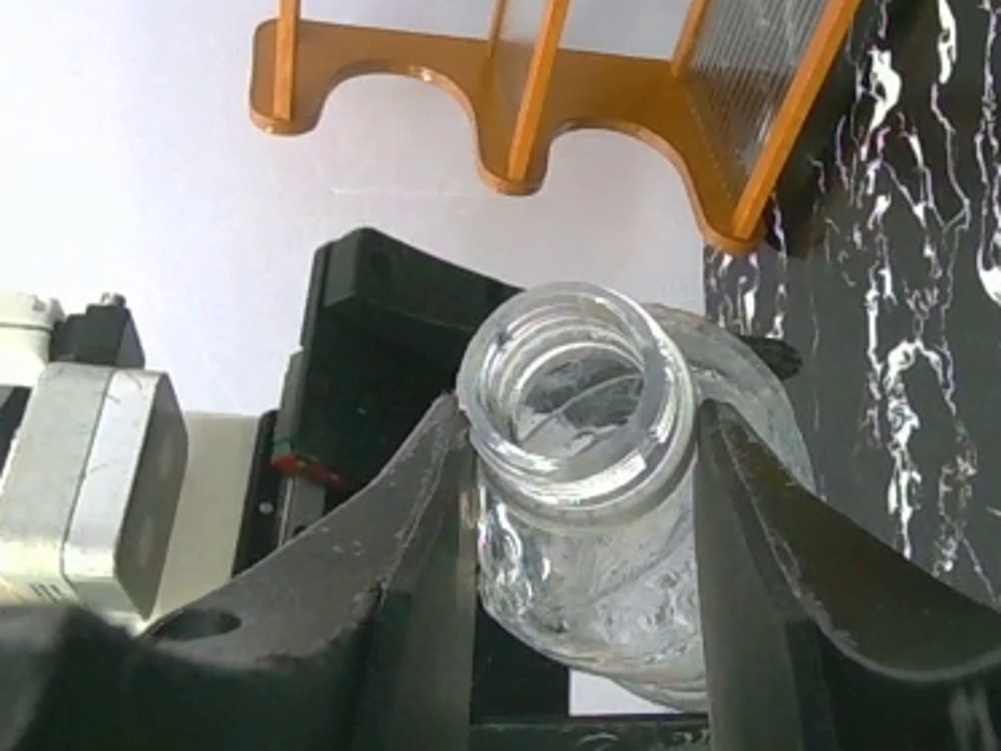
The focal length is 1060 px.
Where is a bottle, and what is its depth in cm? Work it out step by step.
Position in the image: (581, 382)
Edge pixels: (529, 643), (689, 315)
Size in pixels = √((689 - 529)² + (643 - 315)²) = 365 px
True size ≈ 6.0 cm
Depth = focal length · true size / size in pixels = 1060 · 6.0 / 365 = 17.4 cm
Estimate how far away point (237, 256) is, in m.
0.714
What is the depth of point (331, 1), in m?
0.753
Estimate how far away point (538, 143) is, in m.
0.626
